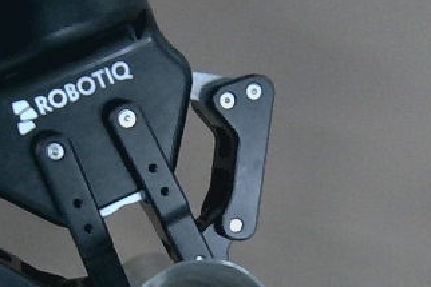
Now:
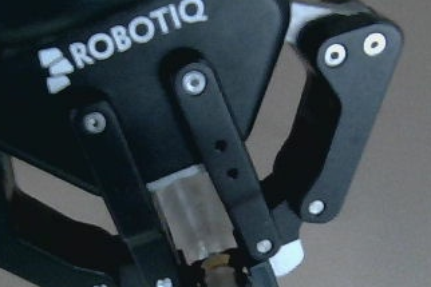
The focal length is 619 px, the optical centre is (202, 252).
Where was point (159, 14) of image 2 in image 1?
[98, 74]
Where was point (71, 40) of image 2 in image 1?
[35, 94]
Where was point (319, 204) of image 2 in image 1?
[237, 222]
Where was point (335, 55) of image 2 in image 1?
[227, 100]
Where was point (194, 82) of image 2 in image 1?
[127, 117]
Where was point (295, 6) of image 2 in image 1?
[195, 73]
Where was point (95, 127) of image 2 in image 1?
[55, 155]
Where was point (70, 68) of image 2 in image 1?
[35, 115]
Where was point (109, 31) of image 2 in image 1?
[62, 87]
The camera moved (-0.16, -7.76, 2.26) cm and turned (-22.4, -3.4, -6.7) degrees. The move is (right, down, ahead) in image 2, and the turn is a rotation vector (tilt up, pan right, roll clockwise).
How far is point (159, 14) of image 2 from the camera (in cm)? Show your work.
In image 1: (98, 74)
Lens distortion: small
With the camera's turn undone = (98, 74) rotated by (22.4, 3.4, 6.7) degrees = (159, -248)
Shift in y = -248 - 14 = -262 px
Pixels from centre = -248 - 252 = -500 px
Depth = (focal length * move down - pixels from centre * move ahead) / shift = (619 * (-7.76) - (-500) * 2.26) / (-262) = (-4803.44 - (-1130)) / (-262) = -3673.44 / (-262) = 14.0 cm
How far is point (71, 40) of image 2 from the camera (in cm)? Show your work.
In image 1: (35, 94)
Lens distortion: small
With the camera's turn undone = (35, 94) rotated by (22.4, 3.4, 6.7) degrees = (82, -226)
Shift in y = -226 - 40 = -266 px
Pixels from centre = -226 - 252 = -478 px
Depth = (focal length * move down - pixels from centre * move ahead) / shift = (619 * (-7.76) - (-478) * 2.26) / (-266) = (-4803.44 - (-1080.28)) / (-266) = -3723.16 / (-266) = 14.0 cm
